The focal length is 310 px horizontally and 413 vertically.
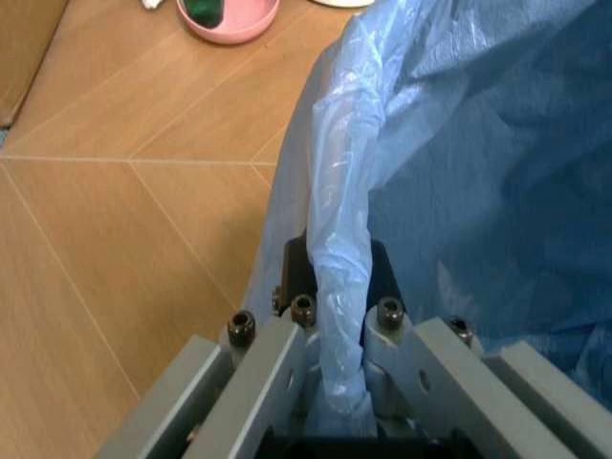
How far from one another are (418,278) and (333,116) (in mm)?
172

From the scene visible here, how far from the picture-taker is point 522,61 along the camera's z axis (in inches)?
6.37

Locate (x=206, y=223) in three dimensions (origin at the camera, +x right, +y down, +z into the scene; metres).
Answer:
(-0.146, -0.009, 0.464)

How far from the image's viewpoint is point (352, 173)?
0.329ft

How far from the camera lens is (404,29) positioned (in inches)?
5.26

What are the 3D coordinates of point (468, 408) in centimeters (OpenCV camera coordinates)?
(3.4, 2.8, 6.4)

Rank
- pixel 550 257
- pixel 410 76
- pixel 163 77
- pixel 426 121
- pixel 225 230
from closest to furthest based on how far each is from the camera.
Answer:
pixel 410 76, pixel 426 121, pixel 550 257, pixel 225 230, pixel 163 77

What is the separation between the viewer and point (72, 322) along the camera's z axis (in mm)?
397

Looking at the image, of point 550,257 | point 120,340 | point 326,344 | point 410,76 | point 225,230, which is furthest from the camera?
point 225,230

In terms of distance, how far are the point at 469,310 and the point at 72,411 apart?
1.422 ft

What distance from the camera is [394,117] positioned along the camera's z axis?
0.170 meters

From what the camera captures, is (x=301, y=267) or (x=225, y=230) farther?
(x=225, y=230)

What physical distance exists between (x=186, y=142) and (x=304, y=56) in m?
0.263

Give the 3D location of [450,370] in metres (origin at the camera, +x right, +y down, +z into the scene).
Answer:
(0.033, 0.023, 0.069)

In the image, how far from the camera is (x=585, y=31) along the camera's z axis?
0.151m

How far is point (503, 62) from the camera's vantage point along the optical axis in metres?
0.161

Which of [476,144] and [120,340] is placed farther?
[120,340]

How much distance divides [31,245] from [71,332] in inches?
4.87

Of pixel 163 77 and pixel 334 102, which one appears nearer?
pixel 334 102

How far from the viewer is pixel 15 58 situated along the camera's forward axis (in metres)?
0.500

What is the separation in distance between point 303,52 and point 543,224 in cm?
51.2

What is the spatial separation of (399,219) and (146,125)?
0.463 metres

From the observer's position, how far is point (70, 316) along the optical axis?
1.311 ft
